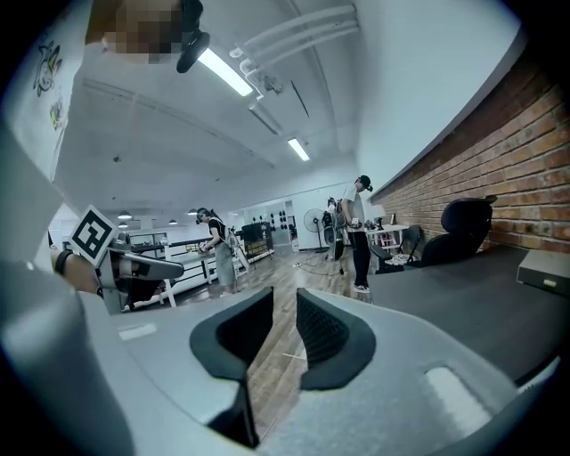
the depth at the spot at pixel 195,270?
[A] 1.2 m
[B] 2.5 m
[B]
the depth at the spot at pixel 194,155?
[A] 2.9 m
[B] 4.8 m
[A]
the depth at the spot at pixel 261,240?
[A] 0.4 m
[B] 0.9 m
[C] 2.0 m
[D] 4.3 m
[D]
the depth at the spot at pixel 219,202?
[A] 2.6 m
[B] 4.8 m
[B]
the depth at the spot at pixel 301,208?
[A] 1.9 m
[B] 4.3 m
[B]
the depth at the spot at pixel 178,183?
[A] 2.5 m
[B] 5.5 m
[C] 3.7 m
[C]
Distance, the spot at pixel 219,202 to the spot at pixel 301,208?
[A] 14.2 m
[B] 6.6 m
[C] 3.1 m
[C]
